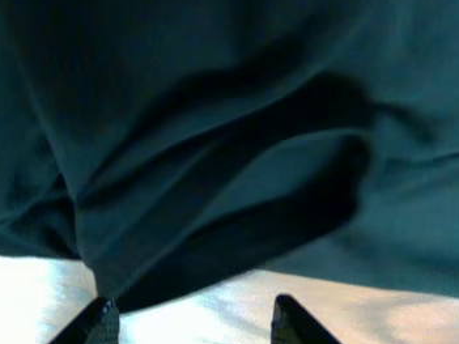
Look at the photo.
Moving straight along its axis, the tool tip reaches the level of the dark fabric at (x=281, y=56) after 7 centimetres.
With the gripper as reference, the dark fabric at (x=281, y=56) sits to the right.
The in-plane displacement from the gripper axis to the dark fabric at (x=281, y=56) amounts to 3 centimetres to the right and 4 centimetres up.
